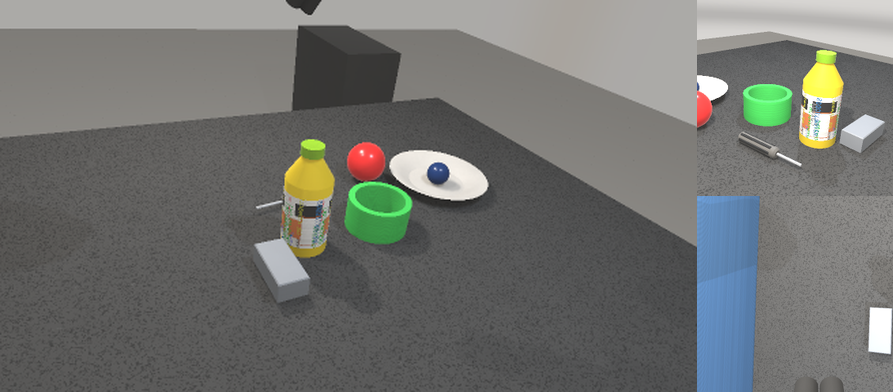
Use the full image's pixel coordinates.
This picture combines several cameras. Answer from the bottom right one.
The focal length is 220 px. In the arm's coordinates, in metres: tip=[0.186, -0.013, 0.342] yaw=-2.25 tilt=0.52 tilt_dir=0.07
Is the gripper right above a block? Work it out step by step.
Block: pixel (880, 330)
Spot straight below the gripper: (876, 333)
Offset right in the picture ≈ 0.009 m
Offset up in the picture ≈ 0.007 m
Picture right, in the arm's axes = (cos(yaw), sin(yaw)) = (cos(-2.25), sin(-2.25)) = (-0.628, -0.778)
Picture up, in the arm's axes = (-sin(yaw), cos(yaw)) = (0.778, -0.628)
Move = offset right × picture right + offset up × picture up = 0.009 × (-0.628, -0.778) + 0.007 × (0.778, -0.628) = (0.000, -0.011) m
Target = tip + move = (0.186, -0.013) + (0.000, -0.011) = (0.186, -0.024) m
Length of the move = √(0.000² + (-0.011)²) = 0.011 m
Lined up (within 0.02 m)? 0.011 < 0.02, so yes
